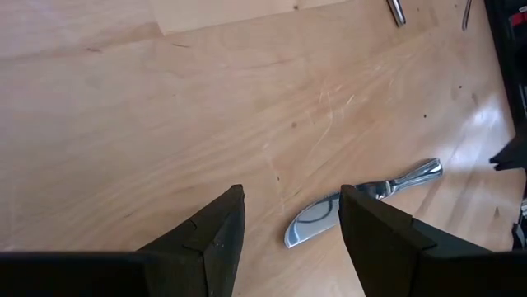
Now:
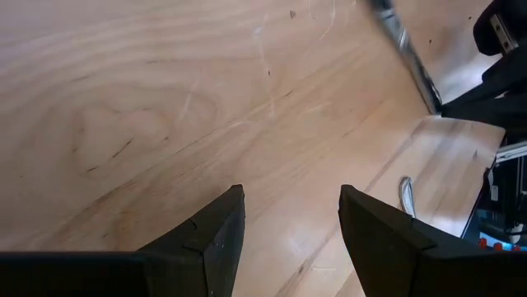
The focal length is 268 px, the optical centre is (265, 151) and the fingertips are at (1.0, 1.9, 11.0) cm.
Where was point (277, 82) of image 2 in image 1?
[286, 184]
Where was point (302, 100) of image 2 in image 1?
[311, 194]
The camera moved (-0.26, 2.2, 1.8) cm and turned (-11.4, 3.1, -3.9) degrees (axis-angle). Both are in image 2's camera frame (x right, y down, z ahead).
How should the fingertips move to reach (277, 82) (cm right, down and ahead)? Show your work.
Same point in image 1: (286, 184)
Lens distortion: small
With the camera's turn undone = (286, 184) rotated by (11.4, -3.1, 3.9) degrees = (271, 131)
Disparity in y = 131 - 82 = 49 px
Pixels from centre = 131 - 151 = -20 px
Depth = (focal length × move down - pixels from centre × move ahead) / disparity = (268 × 2.2 - (-20) × 1.8) / 49 = (589.6 - (-36)) / 49 = 625.6 / 49 = 12.8 cm
Right of the camera = (x - centre x) × depth / focal length = (277 - 265) × 12.8 / 268 = 0.6 cm
Down from the camera = (y - centre y) × depth / focal length = (82 - 151) × 12.8 / 268 = -3.3 cm
From the fingertips = (right, down, depth) - fingertips = (0.6, -3.3, 12.8) - (1.0, 1.9, 11.0) = (-0.4, -5.2, 1.8) cm
Between the fingers? no
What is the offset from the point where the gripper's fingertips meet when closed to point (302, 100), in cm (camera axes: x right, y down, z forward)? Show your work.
Same point in image 1: (311, 194)
Lens distortion: small
With the camera's turn undone = (311, 194) rotated by (11.4, -3.1, 3.9) degrees = (295, 143)
Disparity in y = 143 - 100 = 43 px
Pixels from centre = 143 - 151 = -8 px
Depth = (focal length × move down - pixels from centre × move ahead) / disparity = (268 × 2.2 - (-8) × 1.8) / 43 = (589.6 - (-14.4)) / 43 = 604 / 43 = 14.0 cm
Right of the camera = (x - centre x) × depth / focal length = (302 - 265) × 14.0 / 268 = 1.9 cm
Down from the camera = (y - centre y) × depth / focal length = (100 - 151) × 14.0 / 268 = -2.7 cm
From the fingertips = (right, down, depth) - fingertips = (1.9, -2.7, 14.0) - (1.0, 1.9, 11.0) = (0.9, -4.6, 3.0) cm
Between the fingers? no
